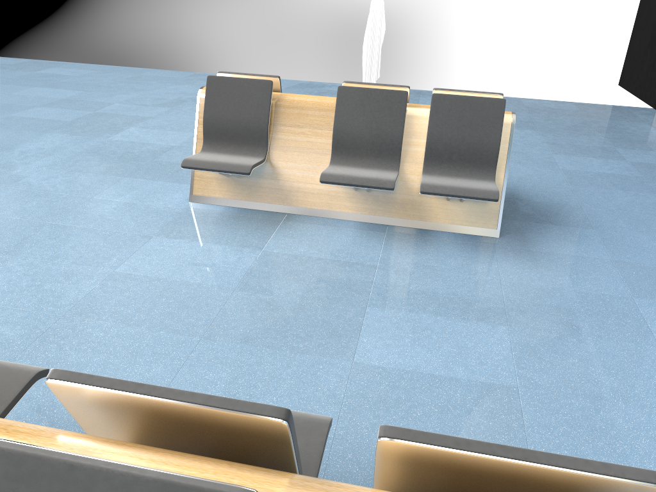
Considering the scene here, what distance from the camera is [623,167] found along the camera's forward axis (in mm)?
5561

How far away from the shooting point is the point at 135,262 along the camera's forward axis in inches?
133

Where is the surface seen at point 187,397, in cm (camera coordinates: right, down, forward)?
(-26, 28, 106)

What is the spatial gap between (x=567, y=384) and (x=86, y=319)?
2.31 metres

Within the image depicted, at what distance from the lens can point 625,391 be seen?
8.24 ft

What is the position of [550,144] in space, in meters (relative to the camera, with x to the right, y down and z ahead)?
(2.44, -1.11, 6.22)

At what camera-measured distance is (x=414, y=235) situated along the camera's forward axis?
3.91 metres

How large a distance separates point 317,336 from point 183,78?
7.12 meters

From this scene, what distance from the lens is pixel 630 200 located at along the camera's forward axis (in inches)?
186

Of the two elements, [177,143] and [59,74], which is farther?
[59,74]

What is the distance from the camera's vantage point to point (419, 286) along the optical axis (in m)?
3.28

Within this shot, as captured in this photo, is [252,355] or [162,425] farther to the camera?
[252,355]

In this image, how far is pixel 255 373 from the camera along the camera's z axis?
8.26 feet

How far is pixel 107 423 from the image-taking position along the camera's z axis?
47.6 inches

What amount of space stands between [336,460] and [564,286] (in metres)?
1.94

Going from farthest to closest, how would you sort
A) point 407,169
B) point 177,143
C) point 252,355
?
point 177,143, point 407,169, point 252,355

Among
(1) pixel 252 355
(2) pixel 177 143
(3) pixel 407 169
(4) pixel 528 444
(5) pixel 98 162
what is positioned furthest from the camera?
(2) pixel 177 143

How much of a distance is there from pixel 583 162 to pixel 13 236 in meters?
5.05

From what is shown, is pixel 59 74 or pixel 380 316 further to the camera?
pixel 59 74

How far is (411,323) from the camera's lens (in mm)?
2930

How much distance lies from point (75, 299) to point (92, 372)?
0.66 meters

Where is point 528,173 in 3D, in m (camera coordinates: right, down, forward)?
(1.86, -0.67, 5.25)

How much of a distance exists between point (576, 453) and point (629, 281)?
165 centimetres
